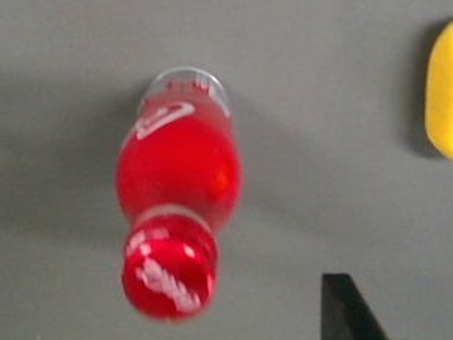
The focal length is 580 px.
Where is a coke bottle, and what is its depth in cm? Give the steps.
Pixel: (179, 164)
Endpoints: (118, 193), (237, 193)
Apparent size = 237 − 118 = 119 px
Physical size ≈ 4.7 cm
Distance = focal length × physical size ÷ apparent size = 580 × 4.7 ÷ 119 = 22.9 cm
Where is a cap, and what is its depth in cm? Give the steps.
Pixel: (169, 269)
Endpoints: (169, 213), (169, 319)
Apparent size = 319 − 213 = 106 px
Physical size ≈ 3.0 cm
Distance = focal length × physical size ÷ apparent size = 580 × 3.0 ÷ 106 = 16.4 cm
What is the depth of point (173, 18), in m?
0.328
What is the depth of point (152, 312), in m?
0.163
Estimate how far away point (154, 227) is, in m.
0.168
